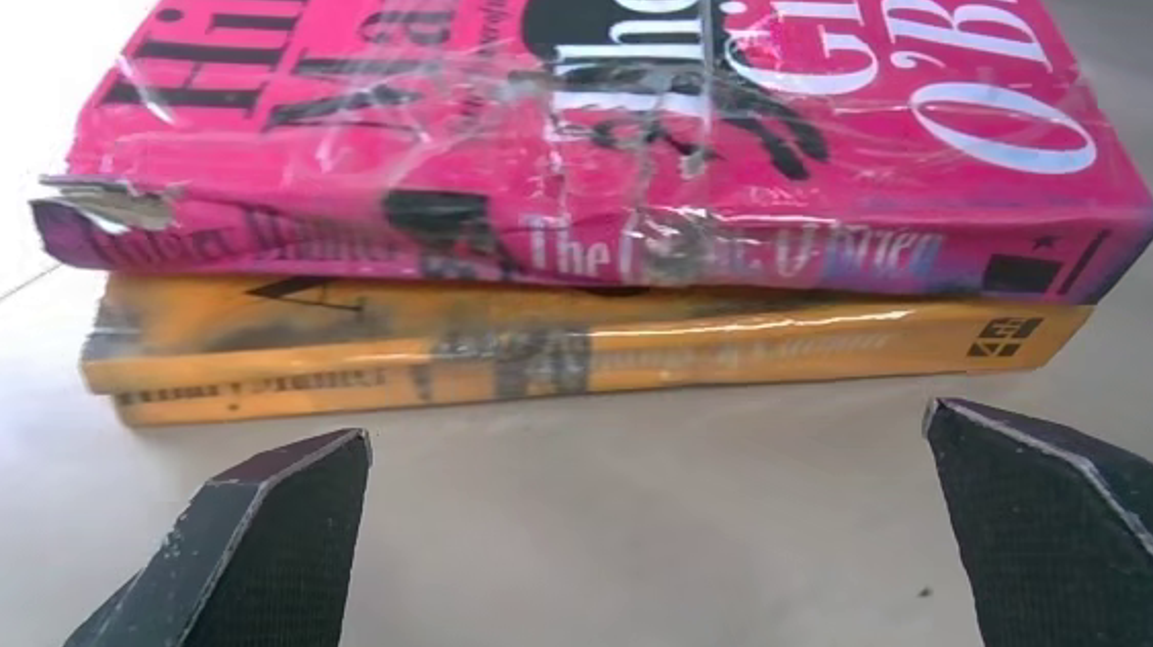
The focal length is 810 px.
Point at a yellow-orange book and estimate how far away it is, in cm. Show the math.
Location: (533, 353)
Edge pixels: (82, 352), (1057, 352)
Span in pixels = 1057 - 82 = 975 px
Real span ~ 19.6 cm
Distance from the camera = focal length * real span / span in pixels = 810 * 19.6 / 975 = 16.3 cm
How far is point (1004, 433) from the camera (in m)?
0.085
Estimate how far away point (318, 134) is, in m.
0.153
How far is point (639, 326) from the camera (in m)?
0.157
